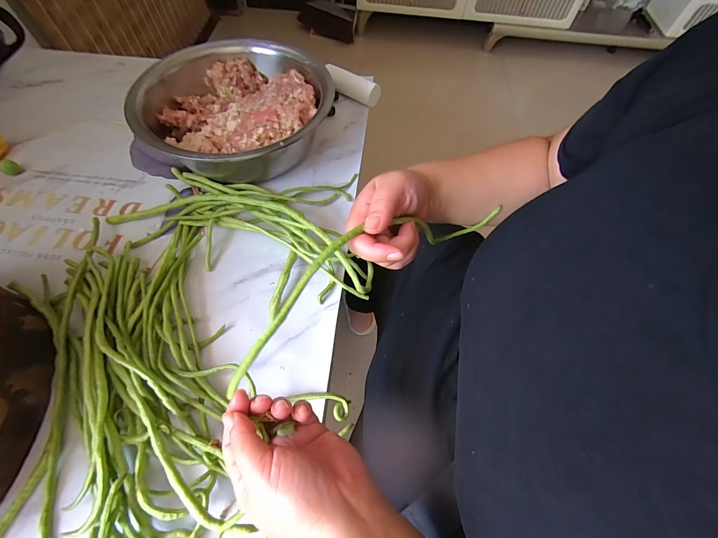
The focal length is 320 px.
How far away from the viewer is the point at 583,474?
13.8cm

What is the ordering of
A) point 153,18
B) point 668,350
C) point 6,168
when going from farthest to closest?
point 153,18
point 6,168
point 668,350

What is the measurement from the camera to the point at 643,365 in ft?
0.47

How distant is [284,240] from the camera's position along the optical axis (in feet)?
1.50

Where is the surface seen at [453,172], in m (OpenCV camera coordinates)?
(0.096, -0.098, 0.324)

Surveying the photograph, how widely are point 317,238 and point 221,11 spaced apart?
2441mm

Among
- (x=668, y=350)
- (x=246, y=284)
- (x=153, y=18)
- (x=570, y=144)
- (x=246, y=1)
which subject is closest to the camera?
(x=668, y=350)

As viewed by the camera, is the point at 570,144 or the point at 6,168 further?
the point at 6,168

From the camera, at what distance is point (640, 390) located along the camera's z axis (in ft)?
0.46

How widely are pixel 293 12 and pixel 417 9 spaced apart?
78.6 cm

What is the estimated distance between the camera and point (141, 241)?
468 millimetres

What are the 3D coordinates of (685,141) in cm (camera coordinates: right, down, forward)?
(17.4, -6.8, 17.0)

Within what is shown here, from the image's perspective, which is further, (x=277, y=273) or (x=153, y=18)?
(x=153, y=18)

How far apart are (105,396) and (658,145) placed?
49.7cm

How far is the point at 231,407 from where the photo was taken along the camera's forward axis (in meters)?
0.23

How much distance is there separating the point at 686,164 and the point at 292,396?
37.2 centimetres

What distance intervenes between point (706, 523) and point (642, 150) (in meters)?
0.18

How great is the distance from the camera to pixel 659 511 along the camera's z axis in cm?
11.9

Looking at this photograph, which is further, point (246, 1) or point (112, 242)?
point (246, 1)

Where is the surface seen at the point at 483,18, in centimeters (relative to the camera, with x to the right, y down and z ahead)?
(70.1, -140.7, 179.0)

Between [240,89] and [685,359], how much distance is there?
0.69 m

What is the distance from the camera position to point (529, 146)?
353 millimetres

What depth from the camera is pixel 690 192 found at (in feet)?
0.52
